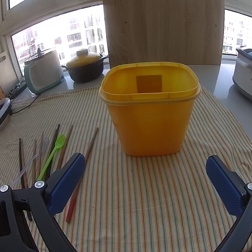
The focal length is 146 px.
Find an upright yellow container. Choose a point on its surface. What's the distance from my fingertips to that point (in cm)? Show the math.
Where the fingertips would meet: at (145, 151), depth ≈ 12.9 cm
Upright yellow container: at (149, 110), depth ≈ 18.5 cm
Ahead = object depth - fingertip depth = 18.5 - 12.9 = 5.6 cm
Right of the fingertips ≈ 0.5 cm
Down from the fingertips ≈ -3.8 cm
Distance = sqrt(ahead^2 + right^2 + down^2) = sqrt(5.6^2 + 0.5^2 + (-3.8)^2) = 6.8 cm
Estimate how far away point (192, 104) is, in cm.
19.4
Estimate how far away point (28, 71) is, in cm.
41.5
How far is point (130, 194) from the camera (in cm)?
20.8
